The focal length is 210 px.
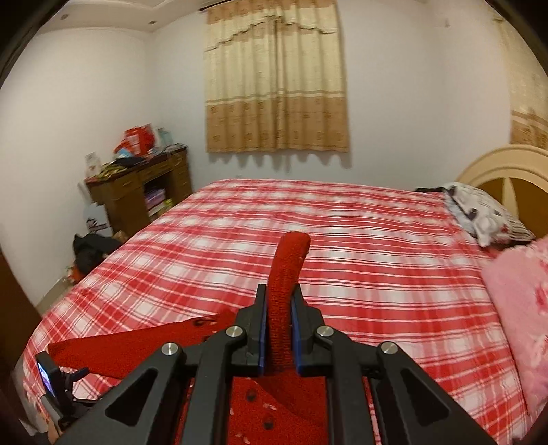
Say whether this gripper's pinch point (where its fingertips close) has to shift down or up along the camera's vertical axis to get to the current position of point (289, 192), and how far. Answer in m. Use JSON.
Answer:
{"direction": "up", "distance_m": 0.275}

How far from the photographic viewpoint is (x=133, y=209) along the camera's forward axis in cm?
162.0

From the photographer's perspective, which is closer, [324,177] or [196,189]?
[324,177]

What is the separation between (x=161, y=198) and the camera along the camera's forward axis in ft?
6.686

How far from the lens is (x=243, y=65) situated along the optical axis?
1581 millimetres

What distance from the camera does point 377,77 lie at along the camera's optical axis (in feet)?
4.503

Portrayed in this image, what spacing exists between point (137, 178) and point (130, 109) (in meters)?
1.079

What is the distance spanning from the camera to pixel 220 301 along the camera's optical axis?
511mm

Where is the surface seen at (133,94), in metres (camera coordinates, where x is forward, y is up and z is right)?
(1.675, 1.717, -1.734)

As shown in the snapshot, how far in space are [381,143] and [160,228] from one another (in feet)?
6.411

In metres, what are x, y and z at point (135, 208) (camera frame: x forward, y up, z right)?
(1.650, 0.251, -1.316)

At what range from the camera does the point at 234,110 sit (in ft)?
6.093

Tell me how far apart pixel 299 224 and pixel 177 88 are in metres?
2.392

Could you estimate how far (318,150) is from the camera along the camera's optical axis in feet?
6.188

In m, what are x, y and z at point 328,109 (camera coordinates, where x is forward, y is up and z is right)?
(1.650, 1.164, 0.489)

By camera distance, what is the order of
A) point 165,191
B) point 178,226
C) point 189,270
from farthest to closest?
point 165,191 > point 178,226 > point 189,270

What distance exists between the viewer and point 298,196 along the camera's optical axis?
1.100 m

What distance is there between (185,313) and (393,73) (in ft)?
7.603

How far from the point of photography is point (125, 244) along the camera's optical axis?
2.470 ft

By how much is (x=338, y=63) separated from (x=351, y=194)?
1373 mm

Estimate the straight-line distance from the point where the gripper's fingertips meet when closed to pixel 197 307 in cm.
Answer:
44.4

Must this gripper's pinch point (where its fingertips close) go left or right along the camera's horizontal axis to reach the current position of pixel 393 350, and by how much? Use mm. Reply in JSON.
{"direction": "right", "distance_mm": 42}

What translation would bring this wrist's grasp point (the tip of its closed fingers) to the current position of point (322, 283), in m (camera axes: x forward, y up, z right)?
(0.422, -0.094, 0.126)

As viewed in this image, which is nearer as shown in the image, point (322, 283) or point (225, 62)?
point (322, 283)

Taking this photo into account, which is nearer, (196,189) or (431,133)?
(431,133)

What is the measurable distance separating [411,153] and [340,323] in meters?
1.968

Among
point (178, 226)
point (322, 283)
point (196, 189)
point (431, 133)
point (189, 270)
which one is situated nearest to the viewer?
point (322, 283)
